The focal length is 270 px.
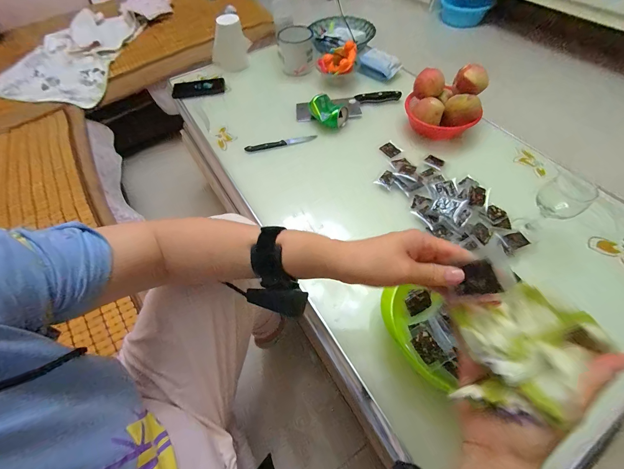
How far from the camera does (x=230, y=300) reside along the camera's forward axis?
0.397m

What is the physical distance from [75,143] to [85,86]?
1.062 feet

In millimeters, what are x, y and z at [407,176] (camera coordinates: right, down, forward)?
(211, -129, 599)

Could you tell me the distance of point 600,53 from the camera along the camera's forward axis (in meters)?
1.426

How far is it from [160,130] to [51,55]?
1.642 feet

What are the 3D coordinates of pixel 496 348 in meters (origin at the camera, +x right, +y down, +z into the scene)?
(0.170, 0.104, 0.248)

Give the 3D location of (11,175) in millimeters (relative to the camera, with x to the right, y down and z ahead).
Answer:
(-996, -196, 894)

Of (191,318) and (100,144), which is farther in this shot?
(100,144)

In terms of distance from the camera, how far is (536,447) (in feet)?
0.666

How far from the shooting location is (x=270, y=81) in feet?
2.932

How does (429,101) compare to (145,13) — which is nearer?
(429,101)

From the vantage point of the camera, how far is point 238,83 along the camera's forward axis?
0.897m

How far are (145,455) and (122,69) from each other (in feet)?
4.709

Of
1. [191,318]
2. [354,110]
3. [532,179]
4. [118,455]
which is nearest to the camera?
[118,455]

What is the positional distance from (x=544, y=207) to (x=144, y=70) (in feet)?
4.887

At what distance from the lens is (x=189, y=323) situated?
1.268 feet

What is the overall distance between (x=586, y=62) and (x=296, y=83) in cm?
172.5

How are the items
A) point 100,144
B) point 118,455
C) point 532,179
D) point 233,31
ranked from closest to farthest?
point 118,455 → point 532,179 → point 233,31 → point 100,144

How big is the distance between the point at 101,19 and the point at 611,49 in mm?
2574

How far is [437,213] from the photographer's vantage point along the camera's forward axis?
54.7 centimetres

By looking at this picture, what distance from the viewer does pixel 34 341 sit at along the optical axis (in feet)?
0.666

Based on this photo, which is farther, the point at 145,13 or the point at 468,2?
the point at 468,2

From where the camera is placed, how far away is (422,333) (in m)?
0.408
